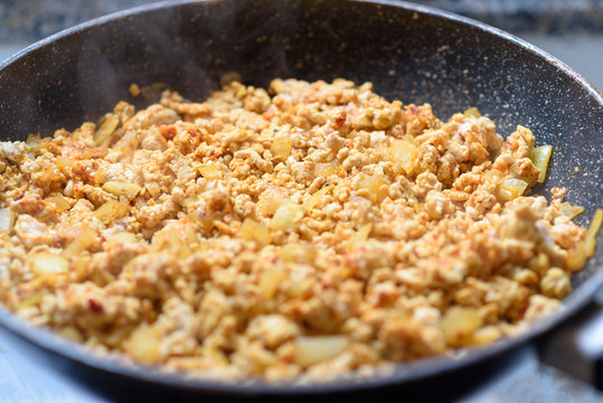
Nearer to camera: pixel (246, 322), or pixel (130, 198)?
pixel (246, 322)
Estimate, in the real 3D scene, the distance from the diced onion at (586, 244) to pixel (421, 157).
around 8.6 cm
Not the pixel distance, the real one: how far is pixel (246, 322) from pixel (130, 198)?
around 10.1 cm
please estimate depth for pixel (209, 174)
around 38.2 cm
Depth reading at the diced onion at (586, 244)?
around 34.3 cm
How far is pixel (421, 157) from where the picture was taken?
around 39.2 cm
